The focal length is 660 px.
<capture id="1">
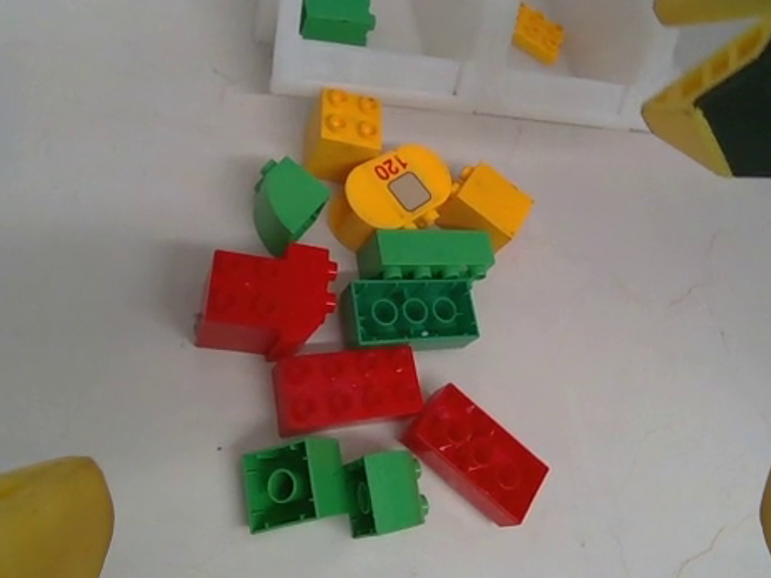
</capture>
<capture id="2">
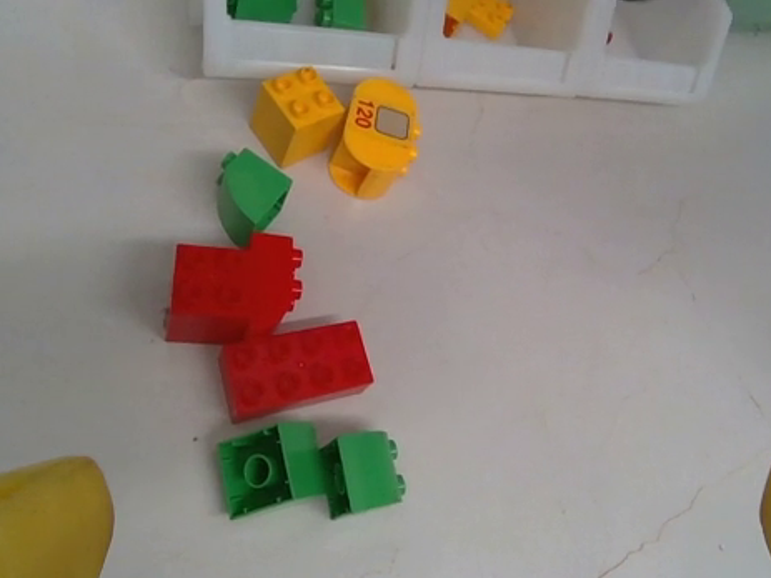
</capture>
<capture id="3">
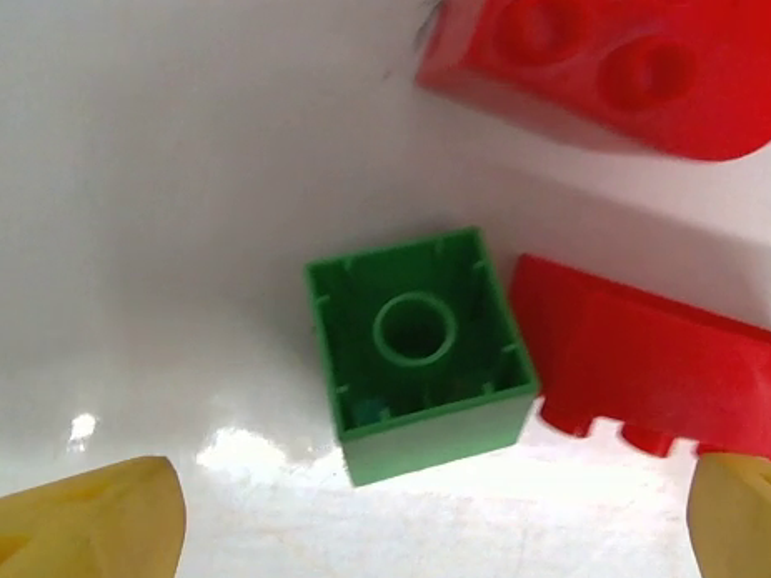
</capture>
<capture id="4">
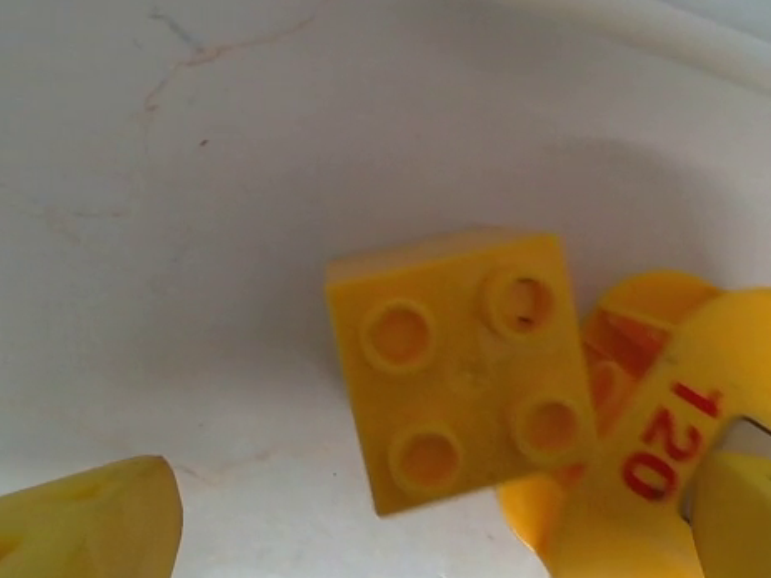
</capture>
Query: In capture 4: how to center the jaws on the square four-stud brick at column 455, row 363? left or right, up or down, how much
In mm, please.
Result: Right 3mm, up 21mm.
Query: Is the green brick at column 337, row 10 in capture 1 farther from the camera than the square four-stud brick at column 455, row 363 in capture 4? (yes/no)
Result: Yes.
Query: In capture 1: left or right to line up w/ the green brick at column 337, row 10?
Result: Left.
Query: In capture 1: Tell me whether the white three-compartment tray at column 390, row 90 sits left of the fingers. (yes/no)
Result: Yes.
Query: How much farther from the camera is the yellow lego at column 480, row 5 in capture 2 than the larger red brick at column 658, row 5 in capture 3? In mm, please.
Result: 374mm.
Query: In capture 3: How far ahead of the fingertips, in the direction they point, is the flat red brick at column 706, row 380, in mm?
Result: Around 19mm.
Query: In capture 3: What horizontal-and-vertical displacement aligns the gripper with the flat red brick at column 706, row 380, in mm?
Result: Right 45mm, up 5mm.
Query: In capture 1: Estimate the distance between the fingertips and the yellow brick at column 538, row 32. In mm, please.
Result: Around 418mm.
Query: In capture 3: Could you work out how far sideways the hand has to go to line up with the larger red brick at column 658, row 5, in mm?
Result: Right 30mm.
